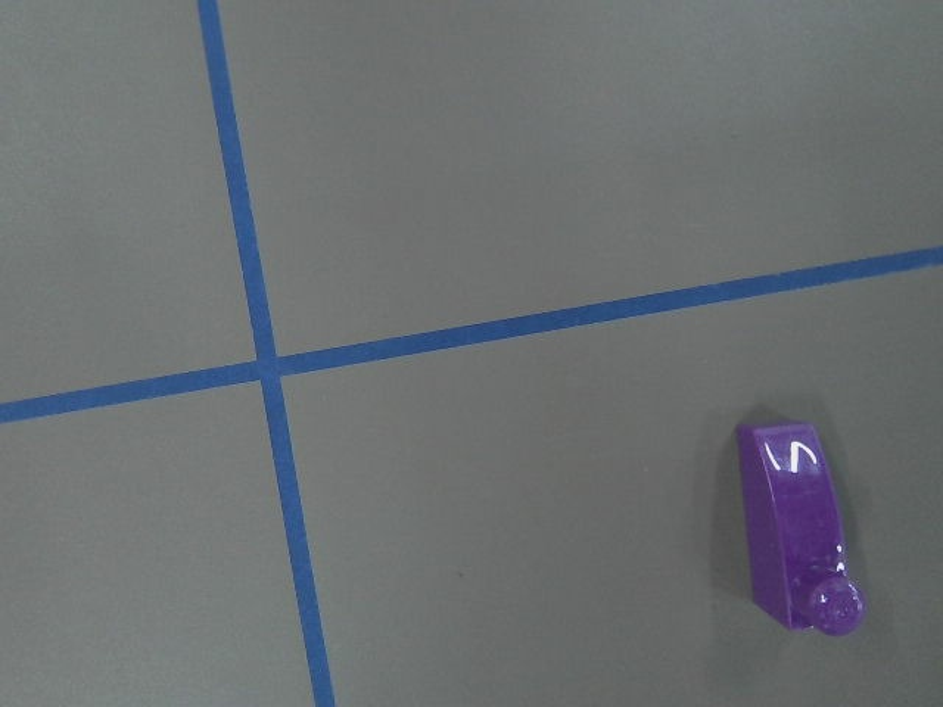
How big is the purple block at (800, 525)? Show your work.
True size ≈ 9.3 cm
Opposite edges: (790, 422), (811, 624)
Apparent size = sqrt((811 - 790)^2 + (624 - 422)^2) = 203 px
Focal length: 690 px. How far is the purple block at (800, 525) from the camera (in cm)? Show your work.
Distance from the camera = focal length * true size / apparent size = 690 * 9.3 / 203 = 31.6 cm
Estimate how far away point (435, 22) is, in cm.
35.2
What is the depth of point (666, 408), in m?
0.354
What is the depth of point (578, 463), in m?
0.352
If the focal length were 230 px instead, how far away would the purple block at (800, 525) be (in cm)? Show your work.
Distance from the camera = focal length * true size / apparent size = 230 * 9.3 / 203 = 10.5 cm
